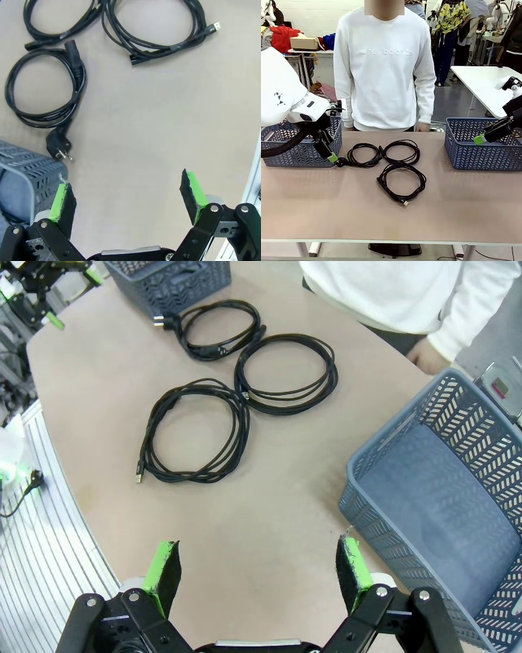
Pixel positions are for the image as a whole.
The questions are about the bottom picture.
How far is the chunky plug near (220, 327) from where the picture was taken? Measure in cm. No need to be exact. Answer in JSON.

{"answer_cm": 53}

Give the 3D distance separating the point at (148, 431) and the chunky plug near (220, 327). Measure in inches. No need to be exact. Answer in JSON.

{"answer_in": 10}

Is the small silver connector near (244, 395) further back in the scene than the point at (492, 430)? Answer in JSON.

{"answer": true}

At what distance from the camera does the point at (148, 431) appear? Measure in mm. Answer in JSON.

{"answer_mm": 432}

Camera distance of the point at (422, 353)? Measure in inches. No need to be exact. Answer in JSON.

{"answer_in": 19}

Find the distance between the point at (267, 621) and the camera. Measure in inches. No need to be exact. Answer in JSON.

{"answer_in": 13}

